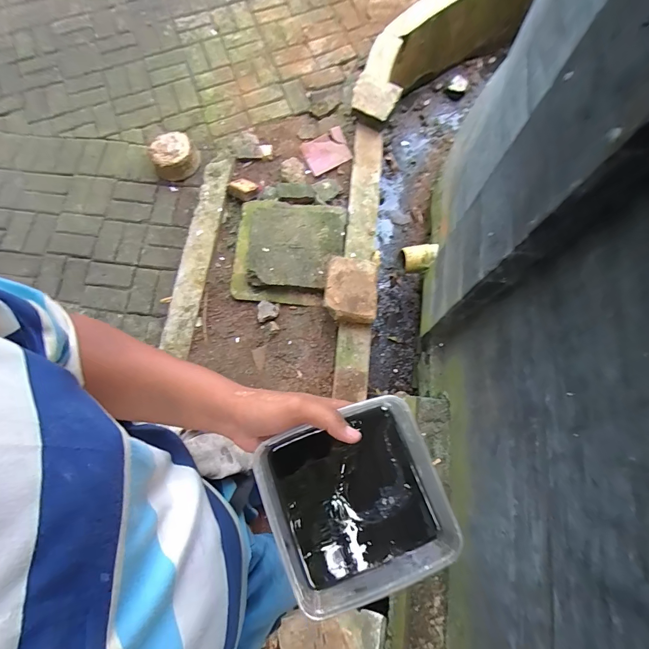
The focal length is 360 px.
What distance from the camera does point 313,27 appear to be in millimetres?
2090

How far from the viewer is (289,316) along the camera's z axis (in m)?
1.519

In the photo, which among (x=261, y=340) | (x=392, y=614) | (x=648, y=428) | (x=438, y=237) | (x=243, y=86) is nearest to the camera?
(x=648, y=428)

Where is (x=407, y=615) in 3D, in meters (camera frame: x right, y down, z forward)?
(0.263, 0.922, 1.127)

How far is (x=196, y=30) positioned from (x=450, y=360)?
194.4 cm

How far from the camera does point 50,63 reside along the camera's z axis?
1589 millimetres

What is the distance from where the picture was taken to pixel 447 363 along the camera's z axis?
138.7cm

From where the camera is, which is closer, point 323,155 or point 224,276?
point 224,276

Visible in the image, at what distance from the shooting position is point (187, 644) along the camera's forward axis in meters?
0.264

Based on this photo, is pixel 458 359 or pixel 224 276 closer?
pixel 458 359

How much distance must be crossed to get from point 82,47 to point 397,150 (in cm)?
161.3

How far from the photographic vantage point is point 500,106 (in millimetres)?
1262

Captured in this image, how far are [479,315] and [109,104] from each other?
6.045 feet

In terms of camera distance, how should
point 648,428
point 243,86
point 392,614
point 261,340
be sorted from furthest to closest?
point 243,86
point 261,340
point 392,614
point 648,428

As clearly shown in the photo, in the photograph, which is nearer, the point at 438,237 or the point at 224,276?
the point at 224,276

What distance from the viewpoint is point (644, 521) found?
48.4 centimetres

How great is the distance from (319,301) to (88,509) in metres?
1.333

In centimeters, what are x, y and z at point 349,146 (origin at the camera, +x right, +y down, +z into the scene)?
(12.2, -86.5, 178.7)

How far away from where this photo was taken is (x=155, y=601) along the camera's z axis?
0.809 feet

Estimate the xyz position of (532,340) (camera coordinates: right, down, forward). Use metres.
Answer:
(0.481, 0.037, 0.836)

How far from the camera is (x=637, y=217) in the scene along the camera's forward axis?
1.928ft

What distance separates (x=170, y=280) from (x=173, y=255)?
11.3cm

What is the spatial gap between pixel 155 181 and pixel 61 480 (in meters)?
1.753
